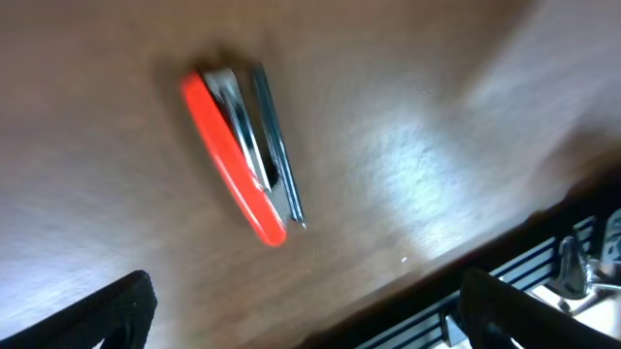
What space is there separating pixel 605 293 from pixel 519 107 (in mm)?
240

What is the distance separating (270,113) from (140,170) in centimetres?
7.5

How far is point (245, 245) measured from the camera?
8.06 inches

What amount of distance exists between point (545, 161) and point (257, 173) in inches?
9.79

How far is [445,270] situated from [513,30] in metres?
0.196

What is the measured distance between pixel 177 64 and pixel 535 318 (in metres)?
0.165

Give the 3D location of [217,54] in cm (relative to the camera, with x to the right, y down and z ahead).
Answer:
(-4.7, -6.0, 15.7)

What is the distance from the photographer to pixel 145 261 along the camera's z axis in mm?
187

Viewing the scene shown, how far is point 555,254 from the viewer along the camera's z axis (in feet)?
0.959

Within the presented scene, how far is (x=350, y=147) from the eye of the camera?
20.1 cm

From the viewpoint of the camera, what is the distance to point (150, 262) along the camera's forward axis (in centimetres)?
18.8

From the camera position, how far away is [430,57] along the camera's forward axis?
0.194m

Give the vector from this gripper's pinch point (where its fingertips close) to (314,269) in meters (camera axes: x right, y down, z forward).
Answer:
(0.003, 0.035, 0.136)

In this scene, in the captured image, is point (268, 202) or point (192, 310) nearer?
point (268, 202)

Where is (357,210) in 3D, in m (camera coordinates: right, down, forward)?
(0.032, 0.025, 0.222)

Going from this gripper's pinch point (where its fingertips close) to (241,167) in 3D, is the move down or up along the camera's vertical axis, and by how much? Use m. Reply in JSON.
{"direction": "up", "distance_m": 0.038}

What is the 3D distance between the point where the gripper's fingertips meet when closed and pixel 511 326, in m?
0.053

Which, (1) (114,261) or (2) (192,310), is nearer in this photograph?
(1) (114,261)

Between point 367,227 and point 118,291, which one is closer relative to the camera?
point 118,291

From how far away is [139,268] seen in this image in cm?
18.8

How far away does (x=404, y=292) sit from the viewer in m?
0.274

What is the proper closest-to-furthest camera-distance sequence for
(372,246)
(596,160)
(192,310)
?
1. (192,310)
2. (372,246)
3. (596,160)

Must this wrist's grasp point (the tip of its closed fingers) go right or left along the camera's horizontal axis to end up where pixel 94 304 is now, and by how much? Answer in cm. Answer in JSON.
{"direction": "left", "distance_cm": 4.9}

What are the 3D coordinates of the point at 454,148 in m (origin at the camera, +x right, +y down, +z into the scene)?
(0.104, -0.019, 0.228)

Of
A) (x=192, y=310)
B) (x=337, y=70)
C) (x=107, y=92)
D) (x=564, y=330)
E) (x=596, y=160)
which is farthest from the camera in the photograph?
(x=596, y=160)

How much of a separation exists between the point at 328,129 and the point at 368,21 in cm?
6.3

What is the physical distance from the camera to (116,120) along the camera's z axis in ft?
0.505
